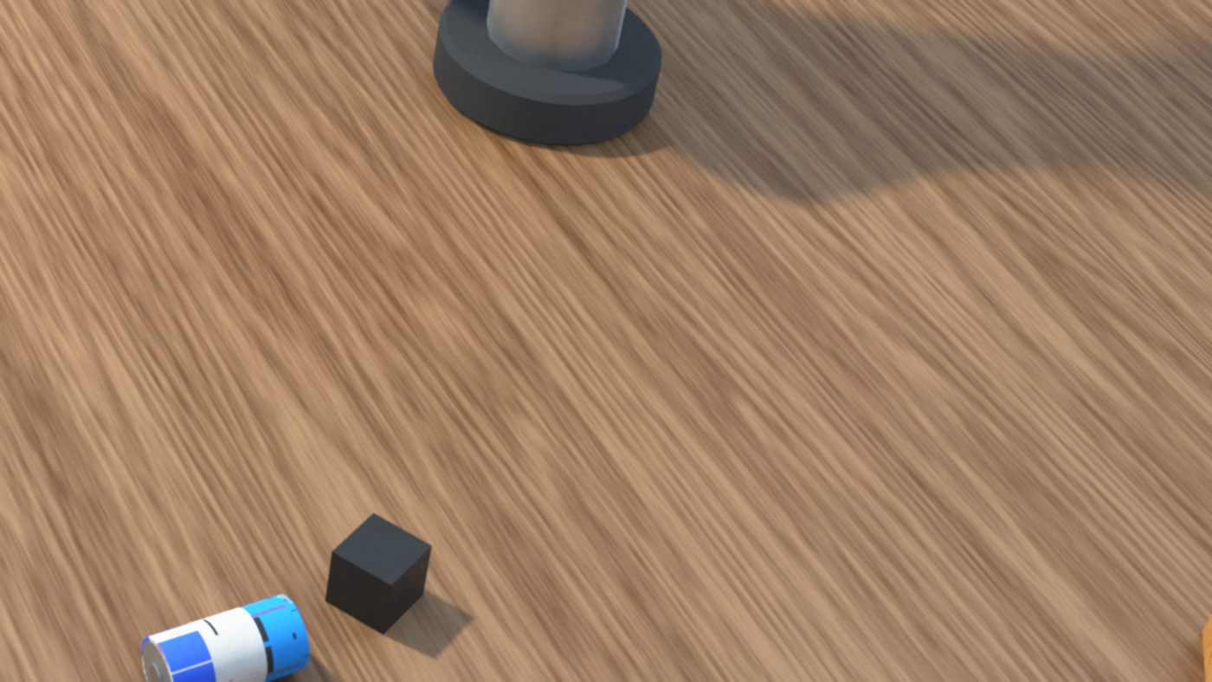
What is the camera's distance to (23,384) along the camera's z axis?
107.4 cm

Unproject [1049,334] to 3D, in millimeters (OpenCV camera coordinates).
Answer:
(242, -4, 1245)

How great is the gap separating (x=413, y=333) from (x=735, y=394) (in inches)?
6.54

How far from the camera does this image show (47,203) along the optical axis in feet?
3.874

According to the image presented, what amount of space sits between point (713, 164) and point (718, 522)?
298 millimetres

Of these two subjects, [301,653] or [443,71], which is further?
[443,71]

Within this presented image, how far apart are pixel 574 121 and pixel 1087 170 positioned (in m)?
0.323

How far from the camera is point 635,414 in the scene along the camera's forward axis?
1134 mm

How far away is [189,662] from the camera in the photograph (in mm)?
922

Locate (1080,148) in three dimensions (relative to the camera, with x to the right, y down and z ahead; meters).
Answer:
(0.291, -0.118, 1.397)

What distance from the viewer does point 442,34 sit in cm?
131.0

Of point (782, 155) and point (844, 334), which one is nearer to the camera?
point (844, 334)

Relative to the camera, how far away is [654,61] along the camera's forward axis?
1.323 metres

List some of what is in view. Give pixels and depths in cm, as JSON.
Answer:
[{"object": "cube", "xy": [377, 573], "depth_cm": 97.7}]

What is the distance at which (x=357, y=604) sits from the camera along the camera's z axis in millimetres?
991

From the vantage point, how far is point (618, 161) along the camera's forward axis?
1300 mm

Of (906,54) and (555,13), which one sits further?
(906,54)
